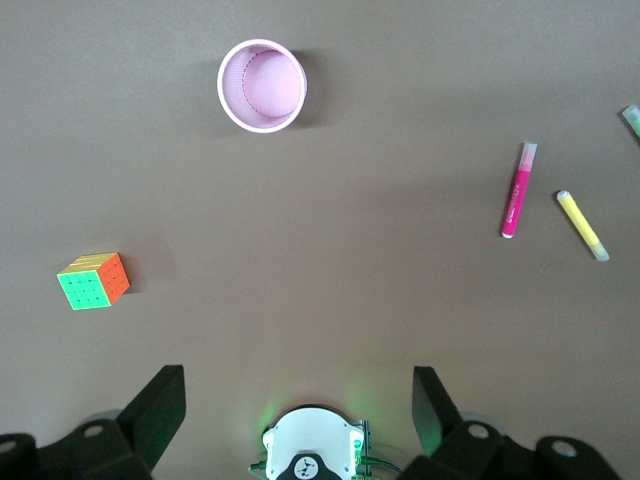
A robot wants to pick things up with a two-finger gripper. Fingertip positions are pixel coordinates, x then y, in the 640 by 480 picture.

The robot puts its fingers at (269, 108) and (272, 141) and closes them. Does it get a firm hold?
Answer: Yes

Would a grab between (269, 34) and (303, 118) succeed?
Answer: Yes

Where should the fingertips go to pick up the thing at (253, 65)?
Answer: [[263, 20], [266, 99]]

